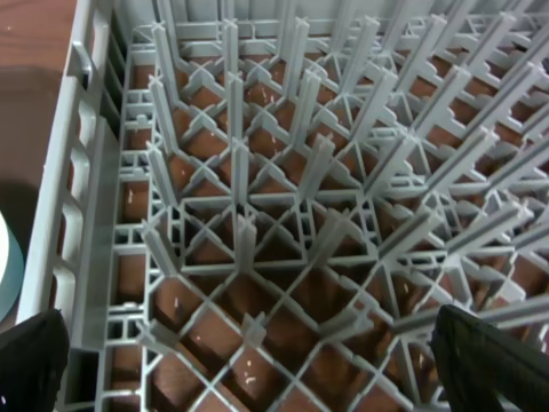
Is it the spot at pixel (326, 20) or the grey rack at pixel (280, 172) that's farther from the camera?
The spot at pixel (326, 20).
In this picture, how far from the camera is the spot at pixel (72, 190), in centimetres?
22.7 centimetres.
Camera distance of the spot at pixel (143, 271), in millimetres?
276 millimetres.
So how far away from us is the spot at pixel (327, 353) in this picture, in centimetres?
26.2 centimetres.
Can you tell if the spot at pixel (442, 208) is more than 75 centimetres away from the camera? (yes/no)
No.
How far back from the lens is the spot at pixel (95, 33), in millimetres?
276 millimetres.
